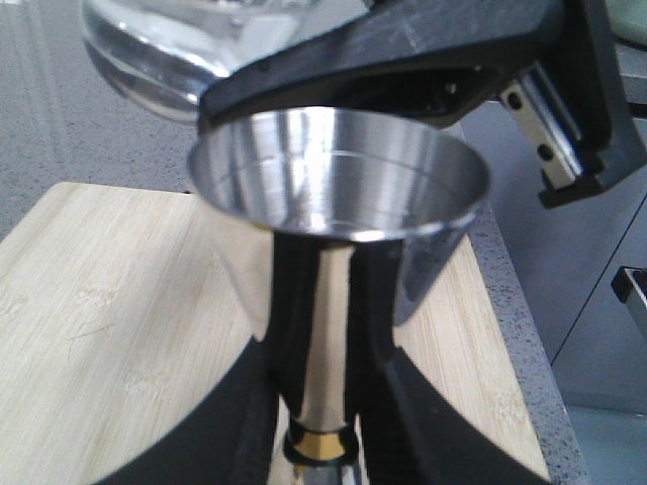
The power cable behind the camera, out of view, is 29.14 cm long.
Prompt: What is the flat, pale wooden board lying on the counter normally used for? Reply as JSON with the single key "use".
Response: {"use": "cutting food"}

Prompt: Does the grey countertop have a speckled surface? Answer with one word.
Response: Yes

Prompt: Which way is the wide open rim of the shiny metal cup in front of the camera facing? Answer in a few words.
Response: Facing up

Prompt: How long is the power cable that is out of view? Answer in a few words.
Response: 29.14 cm

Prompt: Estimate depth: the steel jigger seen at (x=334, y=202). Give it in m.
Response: about 0.104 metres

